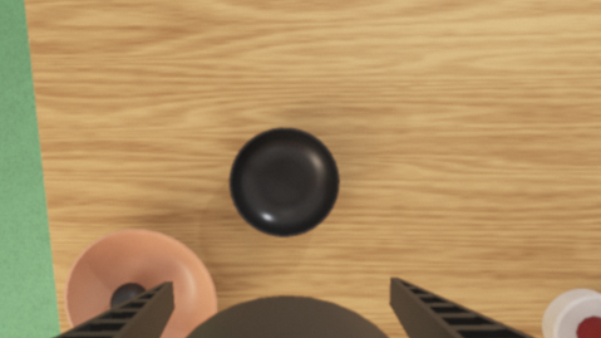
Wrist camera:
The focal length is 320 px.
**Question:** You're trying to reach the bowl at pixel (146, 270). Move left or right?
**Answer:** The bowl at pixel (146, 270)? left.

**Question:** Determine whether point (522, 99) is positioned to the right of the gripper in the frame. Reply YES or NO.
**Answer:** YES

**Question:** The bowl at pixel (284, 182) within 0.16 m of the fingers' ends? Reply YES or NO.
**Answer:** NO

